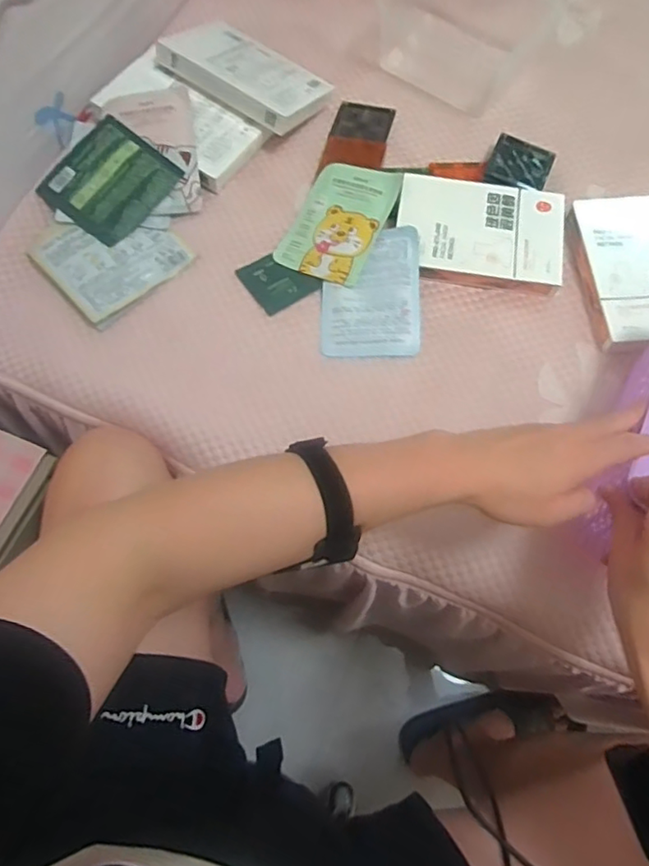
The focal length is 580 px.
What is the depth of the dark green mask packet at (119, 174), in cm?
67.7
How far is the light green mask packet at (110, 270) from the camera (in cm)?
65.7
